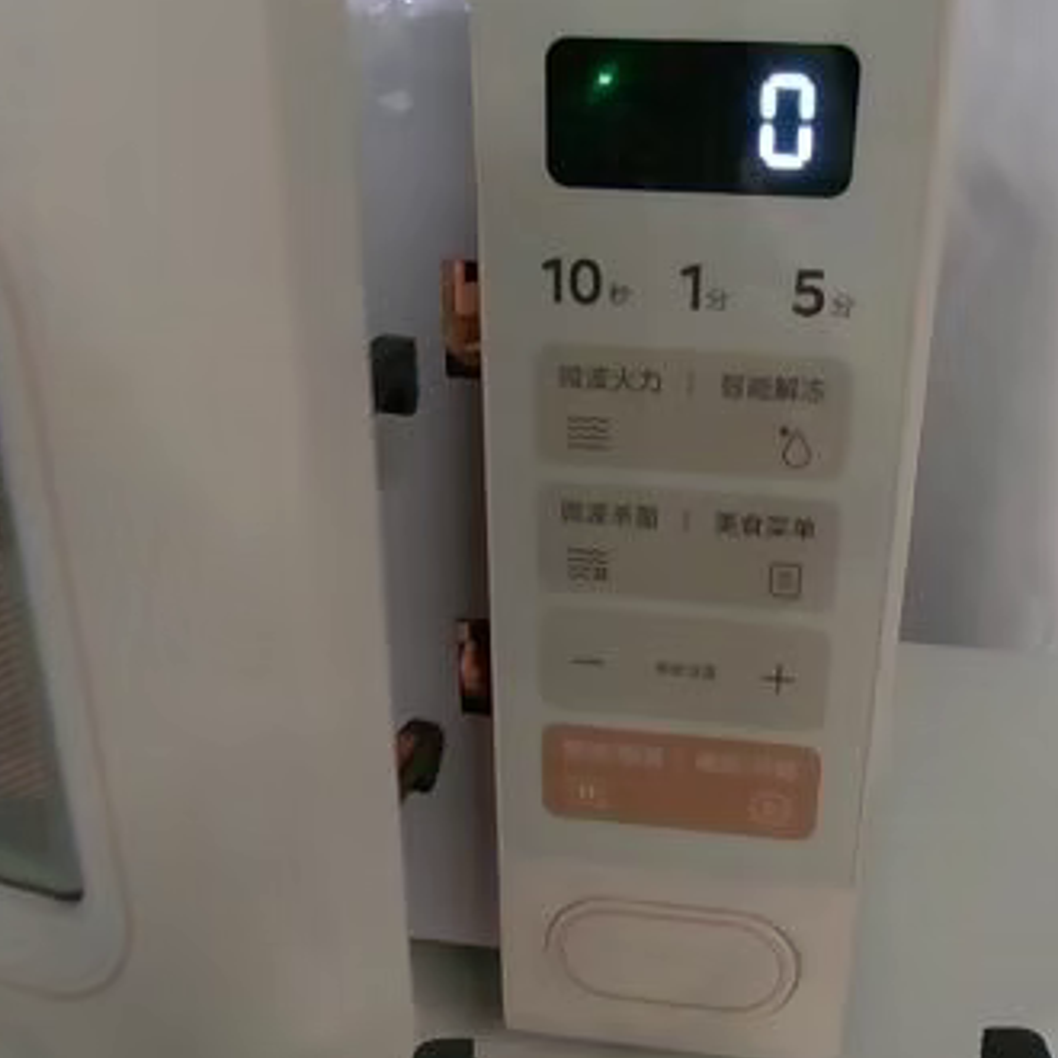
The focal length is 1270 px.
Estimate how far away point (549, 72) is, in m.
0.211
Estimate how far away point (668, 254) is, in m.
0.222
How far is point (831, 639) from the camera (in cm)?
24.8
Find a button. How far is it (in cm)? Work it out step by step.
Pixel: (629, 950)
Edges: (548, 941), (796, 970)
Size in the image = √((796 - 548)² + (970 - 941)²) = 250 px
Real size ≈ 5.7 cm
Distance from the camera = focal length · real size / size in the image = 1270 · 5.7 / 250 = 29.0 cm
